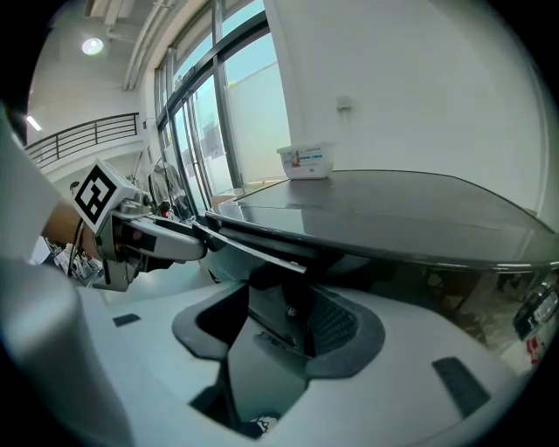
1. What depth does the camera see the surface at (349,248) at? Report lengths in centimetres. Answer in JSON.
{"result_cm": 7.5}
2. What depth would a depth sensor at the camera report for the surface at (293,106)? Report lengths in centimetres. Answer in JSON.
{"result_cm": 71.2}
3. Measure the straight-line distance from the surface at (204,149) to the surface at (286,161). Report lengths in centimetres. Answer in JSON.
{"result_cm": 200.2}
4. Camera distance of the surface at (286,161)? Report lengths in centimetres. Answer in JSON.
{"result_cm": 35.9}
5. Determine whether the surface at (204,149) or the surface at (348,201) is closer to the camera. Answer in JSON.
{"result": "surface at (348,201)"}
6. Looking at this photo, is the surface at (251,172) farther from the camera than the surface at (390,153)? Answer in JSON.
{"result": true}
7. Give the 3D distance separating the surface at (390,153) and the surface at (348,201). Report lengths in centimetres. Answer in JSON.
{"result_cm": 80.8}
